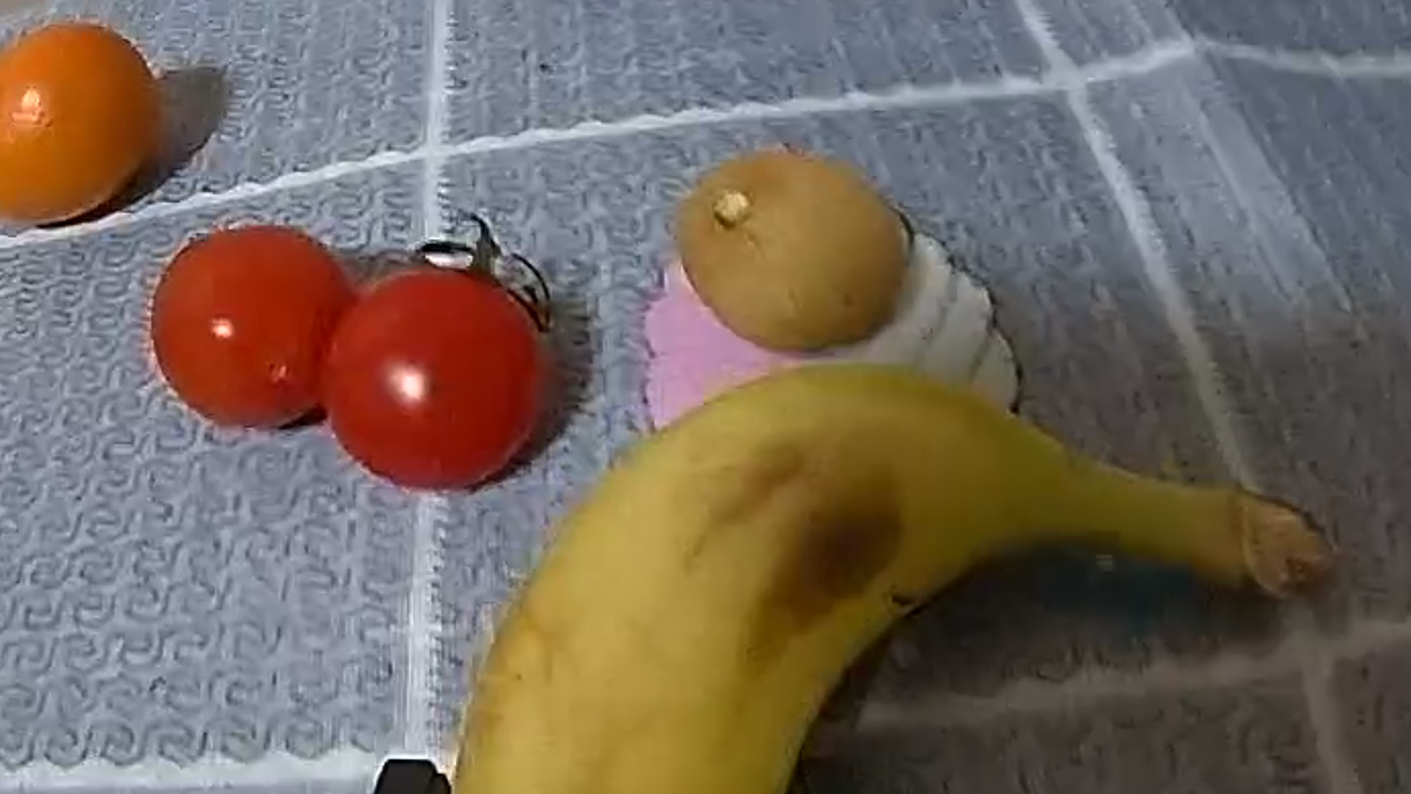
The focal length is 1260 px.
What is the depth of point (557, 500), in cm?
16.2
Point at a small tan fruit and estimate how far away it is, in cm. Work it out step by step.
Pixel: (792, 244)
Opposite edges: (713, 170), (874, 331)
Apparent span = √((874 - 713)² + (331 - 170)²) = 228 px
True span ≈ 2.9 cm
Distance from the camera = focal length × true span / apparent span = 1260 × 2.9 / 228 = 16.0 cm
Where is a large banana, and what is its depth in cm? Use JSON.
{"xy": [655, 678], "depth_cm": 11.2}
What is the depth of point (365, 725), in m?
0.15
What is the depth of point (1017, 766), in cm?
13.1
